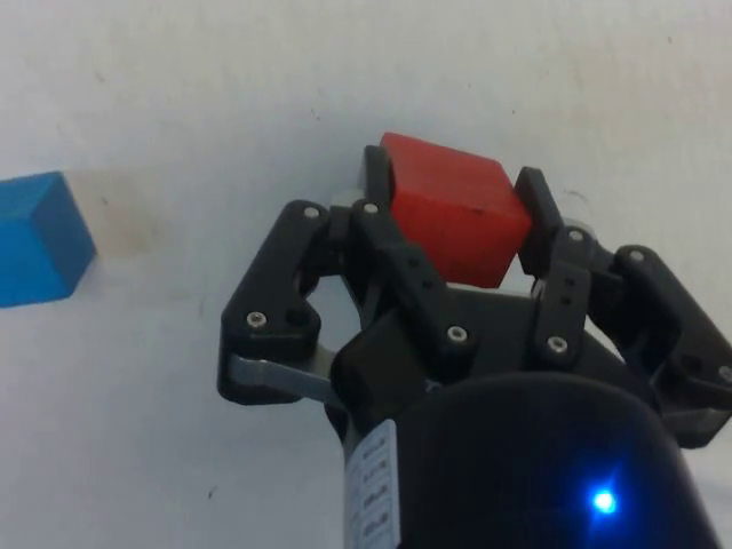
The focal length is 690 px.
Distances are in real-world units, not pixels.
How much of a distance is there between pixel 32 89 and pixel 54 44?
0.027 metres

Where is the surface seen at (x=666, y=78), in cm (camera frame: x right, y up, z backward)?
(14.9, 10.4, -35.0)

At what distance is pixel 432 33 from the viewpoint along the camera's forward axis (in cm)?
33.4

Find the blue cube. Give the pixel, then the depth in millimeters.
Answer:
[40, 238], 339 millimeters

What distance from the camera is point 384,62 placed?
341 mm

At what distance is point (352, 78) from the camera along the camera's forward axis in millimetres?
345

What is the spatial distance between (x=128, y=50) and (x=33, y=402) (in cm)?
25.2

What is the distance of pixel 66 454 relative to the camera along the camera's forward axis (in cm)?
49.4

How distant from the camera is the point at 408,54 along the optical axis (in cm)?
34.0

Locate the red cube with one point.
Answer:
(454,224)

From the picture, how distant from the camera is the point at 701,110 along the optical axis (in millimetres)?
360

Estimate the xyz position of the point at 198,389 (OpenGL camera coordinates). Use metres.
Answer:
(-0.112, -0.068, -0.461)

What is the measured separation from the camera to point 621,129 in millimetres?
365

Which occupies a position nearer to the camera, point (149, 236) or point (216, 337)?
point (149, 236)

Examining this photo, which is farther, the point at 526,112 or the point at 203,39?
the point at 526,112

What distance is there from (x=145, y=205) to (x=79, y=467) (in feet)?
0.745

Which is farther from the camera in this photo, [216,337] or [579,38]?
[216,337]

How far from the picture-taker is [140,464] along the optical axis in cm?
50.2
